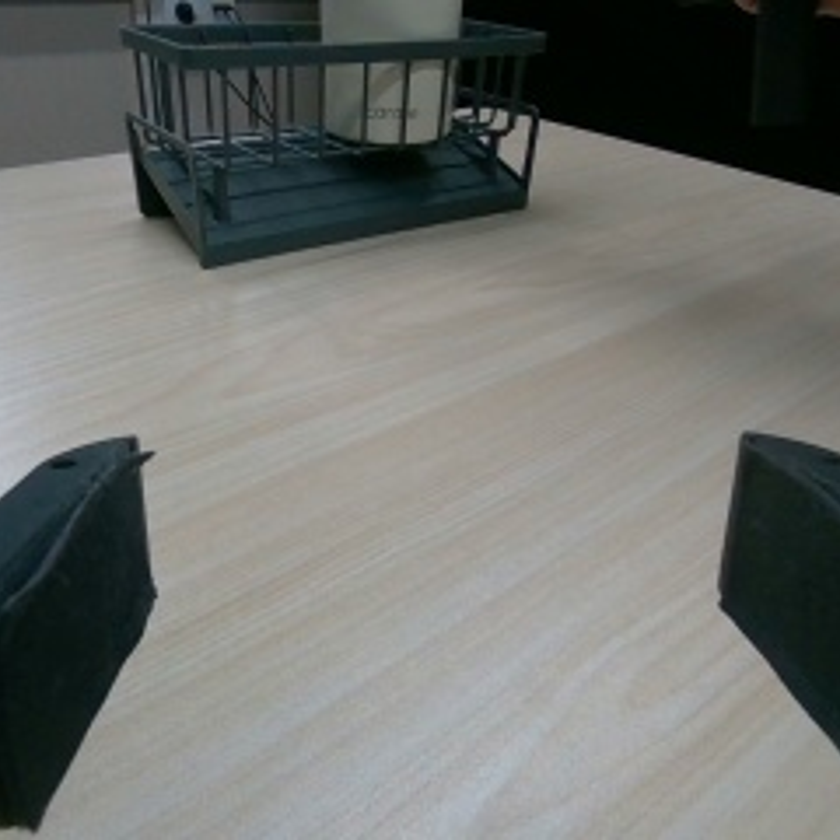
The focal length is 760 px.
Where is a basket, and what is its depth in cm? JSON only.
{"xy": [271, 183], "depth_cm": 44.6}
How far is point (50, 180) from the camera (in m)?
0.515
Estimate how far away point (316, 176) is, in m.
0.460
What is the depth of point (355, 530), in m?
0.231
